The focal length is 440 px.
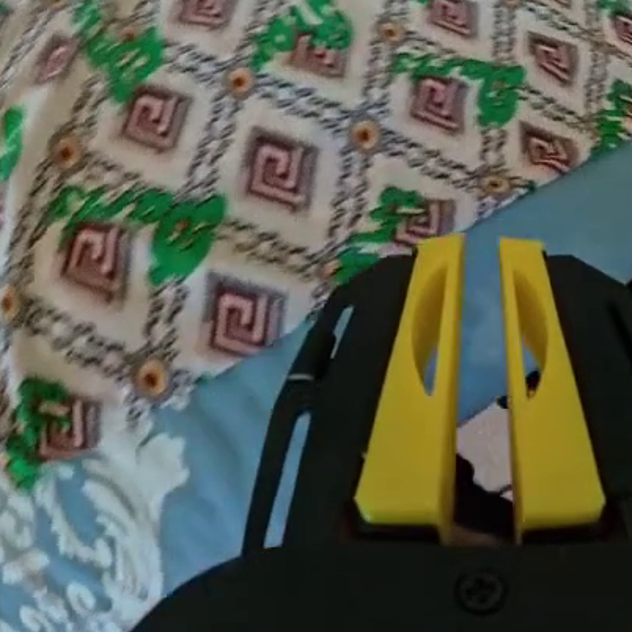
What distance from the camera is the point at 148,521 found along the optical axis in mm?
272

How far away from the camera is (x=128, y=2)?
0.31m

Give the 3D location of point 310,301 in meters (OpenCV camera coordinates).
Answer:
(-0.004, -0.010, 0.296)

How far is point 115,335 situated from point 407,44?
312 mm

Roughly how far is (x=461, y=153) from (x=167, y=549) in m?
0.35

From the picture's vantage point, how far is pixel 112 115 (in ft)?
1.00

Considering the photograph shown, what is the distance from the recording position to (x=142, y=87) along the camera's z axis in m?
0.31

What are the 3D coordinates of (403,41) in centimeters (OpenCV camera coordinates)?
(5.9, -22.7, 32.0)

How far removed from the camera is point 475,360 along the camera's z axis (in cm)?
28.5

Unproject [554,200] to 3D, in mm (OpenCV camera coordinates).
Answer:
(190, -94, 312)

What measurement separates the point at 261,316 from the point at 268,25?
0.23 m

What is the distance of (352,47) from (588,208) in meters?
0.24

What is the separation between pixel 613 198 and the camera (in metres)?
0.32

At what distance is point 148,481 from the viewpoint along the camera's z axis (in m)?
0.28

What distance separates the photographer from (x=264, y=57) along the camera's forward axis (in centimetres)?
31.2

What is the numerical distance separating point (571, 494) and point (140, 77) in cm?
36.8

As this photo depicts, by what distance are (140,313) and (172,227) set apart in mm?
60

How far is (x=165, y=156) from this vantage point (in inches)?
11.98
